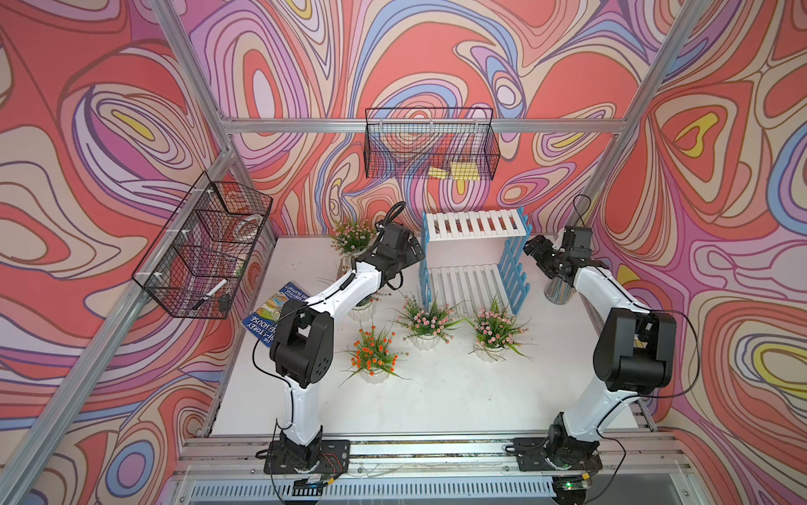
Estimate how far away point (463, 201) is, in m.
1.16
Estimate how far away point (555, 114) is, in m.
0.93
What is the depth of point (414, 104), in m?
0.90
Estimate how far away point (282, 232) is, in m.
1.25
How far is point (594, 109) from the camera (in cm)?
91.2
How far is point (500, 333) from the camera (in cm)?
79.3
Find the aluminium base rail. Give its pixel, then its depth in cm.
(669, 473), 73.0 cm
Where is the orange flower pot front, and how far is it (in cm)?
(370, 359), 75.2 cm
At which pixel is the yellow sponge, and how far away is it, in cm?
(458, 173), 85.0 cm
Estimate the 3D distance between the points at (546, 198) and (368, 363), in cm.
88.1
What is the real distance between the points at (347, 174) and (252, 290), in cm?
53.6
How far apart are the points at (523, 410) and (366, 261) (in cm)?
58.7
